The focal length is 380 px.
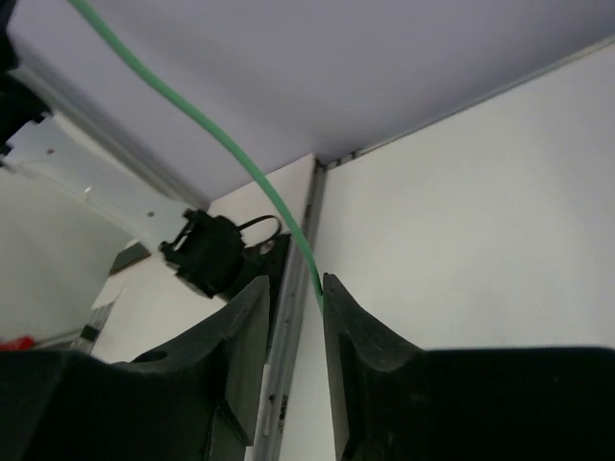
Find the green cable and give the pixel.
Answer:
(212, 128)

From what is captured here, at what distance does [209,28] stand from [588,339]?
22.25 inches

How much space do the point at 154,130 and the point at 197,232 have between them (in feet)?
1.143

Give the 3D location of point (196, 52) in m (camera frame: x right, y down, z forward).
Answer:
(-0.168, -0.270, 0.562)

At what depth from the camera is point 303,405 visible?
373 mm

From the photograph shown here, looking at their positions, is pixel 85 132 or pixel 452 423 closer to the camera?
pixel 452 423

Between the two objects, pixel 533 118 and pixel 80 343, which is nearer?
pixel 533 118

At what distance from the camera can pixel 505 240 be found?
1.137ft

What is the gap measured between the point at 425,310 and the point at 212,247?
0.237m

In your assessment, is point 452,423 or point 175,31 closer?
point 452,423

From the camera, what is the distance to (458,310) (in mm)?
334

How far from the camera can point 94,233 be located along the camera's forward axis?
3.386 ft

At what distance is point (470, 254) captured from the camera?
1.187ft

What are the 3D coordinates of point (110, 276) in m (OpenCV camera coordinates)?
(-0.523, 0.112, 0.990)

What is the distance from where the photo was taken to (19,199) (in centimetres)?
94.4

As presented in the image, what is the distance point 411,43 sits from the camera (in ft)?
1.662

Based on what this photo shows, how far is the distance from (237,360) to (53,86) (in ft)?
2.429

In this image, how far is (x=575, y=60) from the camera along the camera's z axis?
432 millimetres
